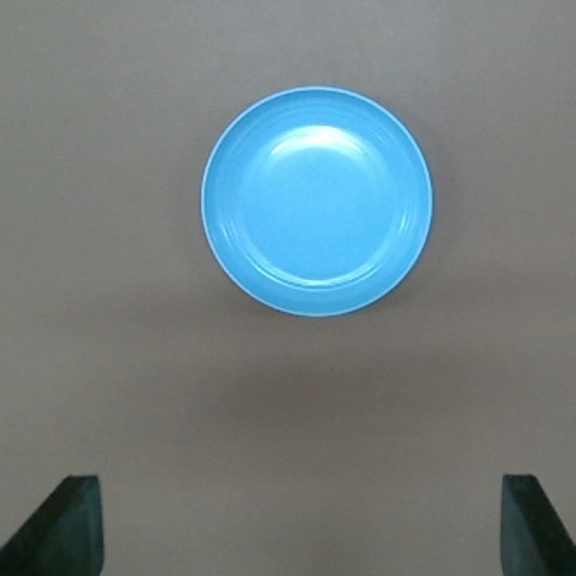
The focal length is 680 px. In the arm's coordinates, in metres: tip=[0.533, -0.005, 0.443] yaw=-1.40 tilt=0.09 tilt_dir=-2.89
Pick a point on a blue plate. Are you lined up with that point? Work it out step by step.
Blue plate: at (316, 186)
Going straight down, the gripper lands at: (331, 216)
Gap right in the image: about -0.013 m
Gap up in the image: about 0.027 m
Image right, in the arm's axes = (cos(yaw), sin(yaw)) = (cos(-1.40), sin(-1.40)) = (0.170, -0.985)
Image up, in the arm's axes = (-sin(yaw), cos(yaw)) = (0.985, 0.170)
Move = gap right * image right + gap up * image up = -0.013 * (0.170, -0.985) + 0.027 * (0.985, 0.170) = (0.024, 0.017) m
Target = tip + move = (0.533, -0.005) + (0.024, 0.017) = (0.557, 0.012) m
Length of the move = sqrt(0.024^2 + 0.017^2) = 0.029 m
Lined up (within 0.02 m)? 0.029 >= 0.02, so no
